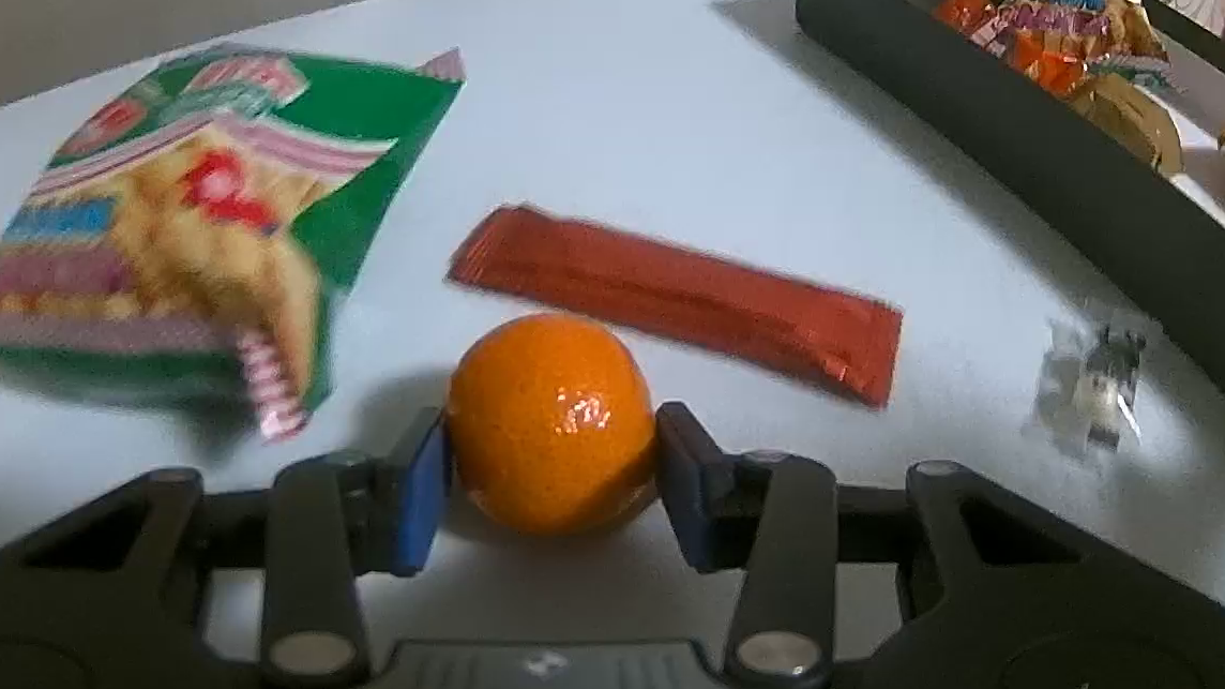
If I exchange the positions of the silvery candy at pixel (1093, 387) and the red bar, which way does the red bar travel in this photo, right or left? Answer: Right.
To crop away whatever lies beyond the silvery candy at pixel (1093, 387), on the side opposite the red bar, which edge of the image would you trim, right or left? Answer: Right.
